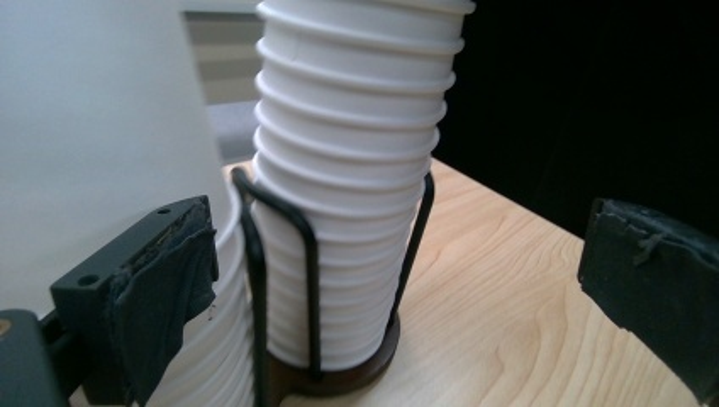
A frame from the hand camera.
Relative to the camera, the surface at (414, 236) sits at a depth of 21.9 centimetres.
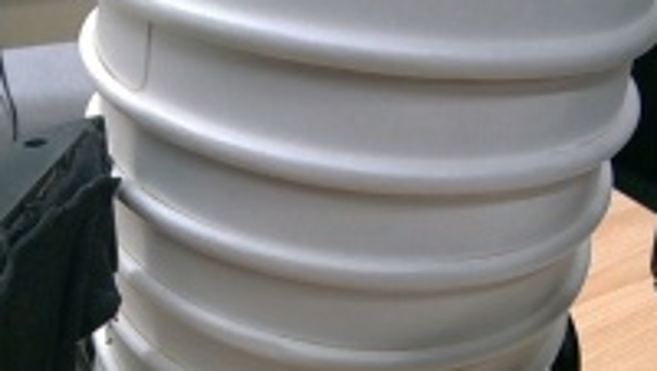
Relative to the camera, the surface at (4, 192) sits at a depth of 7.3 centimetres.
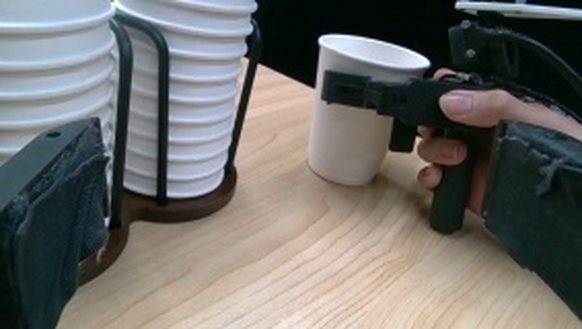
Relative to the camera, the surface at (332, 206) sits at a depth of 35.4 centimetres.
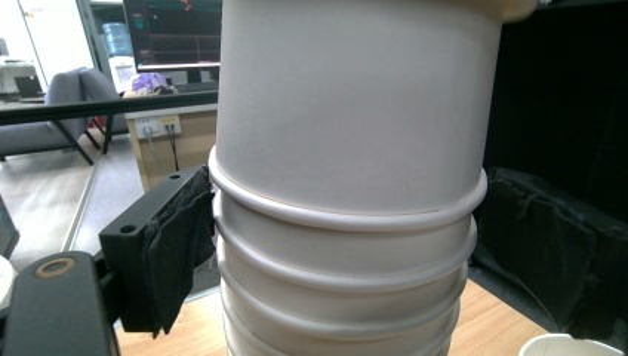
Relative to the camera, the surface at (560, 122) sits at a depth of 89.1 centimetres.
